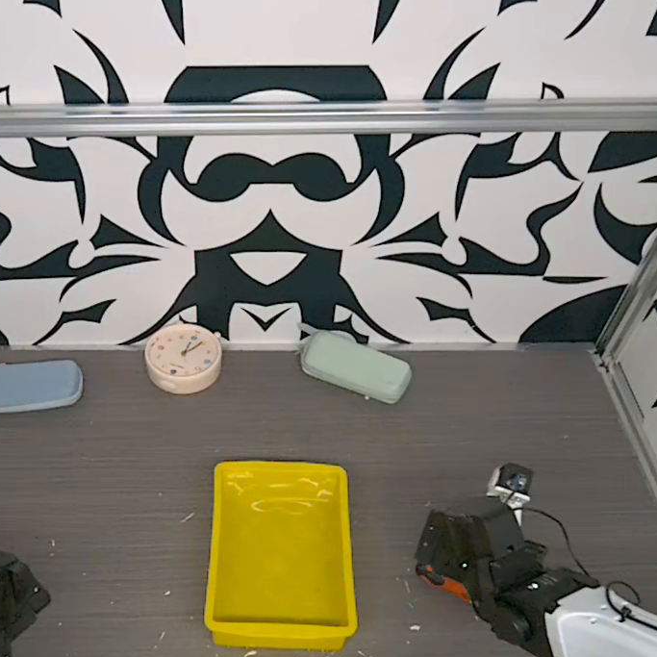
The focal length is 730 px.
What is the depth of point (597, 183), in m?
1.052
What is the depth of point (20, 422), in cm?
115.1
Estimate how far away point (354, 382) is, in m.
1.181
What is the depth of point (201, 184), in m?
1.054
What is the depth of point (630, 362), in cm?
126.2
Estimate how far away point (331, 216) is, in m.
1.094
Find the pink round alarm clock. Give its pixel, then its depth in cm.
(183, 361), 118.6 cm
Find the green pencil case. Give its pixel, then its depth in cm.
(337, 358), 119.5 cm
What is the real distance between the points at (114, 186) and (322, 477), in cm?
51.5
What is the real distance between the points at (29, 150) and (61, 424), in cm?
40.4
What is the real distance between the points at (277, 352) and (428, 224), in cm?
31.0
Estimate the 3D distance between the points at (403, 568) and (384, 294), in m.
0.464
